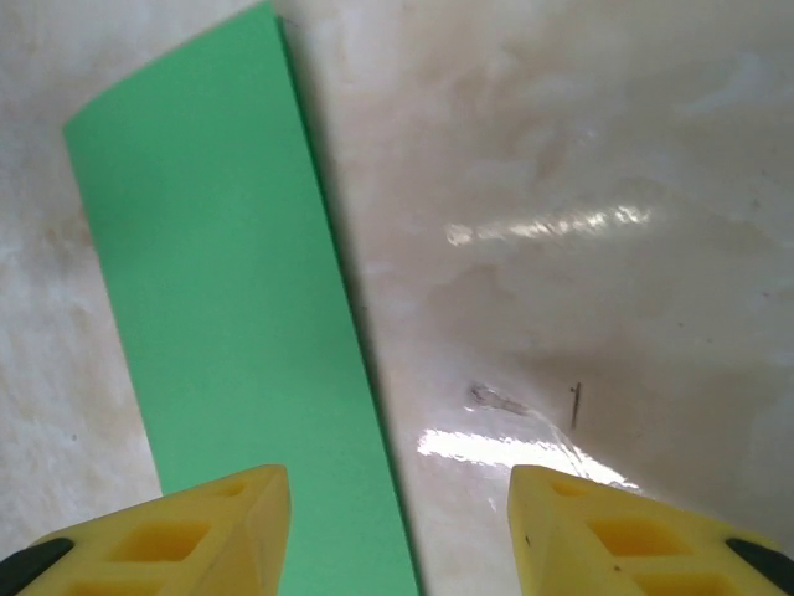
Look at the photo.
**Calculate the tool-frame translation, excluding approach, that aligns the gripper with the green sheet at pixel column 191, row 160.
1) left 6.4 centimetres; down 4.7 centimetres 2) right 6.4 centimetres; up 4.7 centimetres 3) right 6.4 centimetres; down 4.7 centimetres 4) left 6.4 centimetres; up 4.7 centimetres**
4)

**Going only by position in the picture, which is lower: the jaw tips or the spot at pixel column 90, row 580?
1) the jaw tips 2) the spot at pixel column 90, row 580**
2)

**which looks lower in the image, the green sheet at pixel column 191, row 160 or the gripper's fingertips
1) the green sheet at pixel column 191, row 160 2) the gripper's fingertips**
2)

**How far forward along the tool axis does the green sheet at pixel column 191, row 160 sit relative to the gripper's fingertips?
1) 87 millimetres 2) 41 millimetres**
1)

